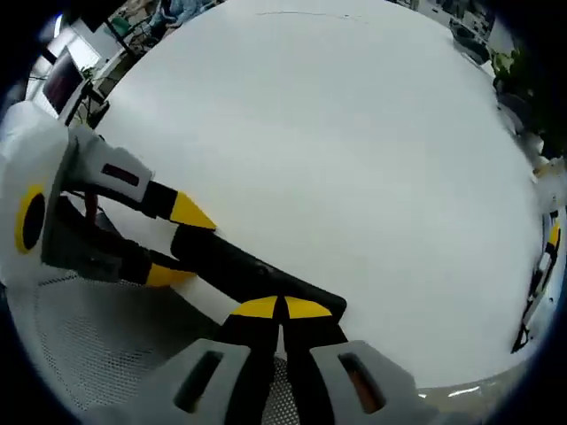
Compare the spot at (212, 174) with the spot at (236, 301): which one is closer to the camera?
The spot at (236, 301) is closer.
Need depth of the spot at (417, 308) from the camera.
Close to 11.4 cm.
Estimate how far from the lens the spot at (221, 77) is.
Approximately 20.3 cm.
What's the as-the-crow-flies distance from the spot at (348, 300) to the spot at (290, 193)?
It's about 9.8 cm.
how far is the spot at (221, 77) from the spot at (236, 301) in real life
Around 27.5 cm.
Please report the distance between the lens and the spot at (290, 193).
That's 15.2 cm.
